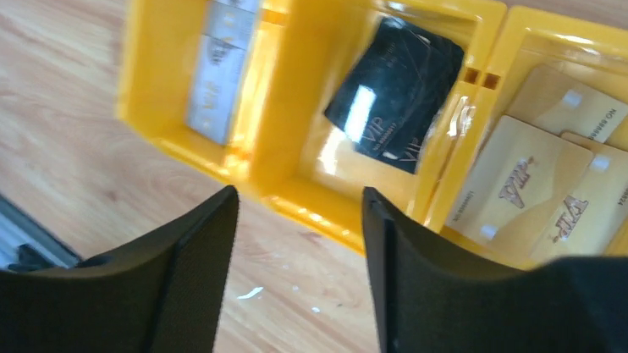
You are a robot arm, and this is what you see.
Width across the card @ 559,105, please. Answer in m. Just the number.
0.033
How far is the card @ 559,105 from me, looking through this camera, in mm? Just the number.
220
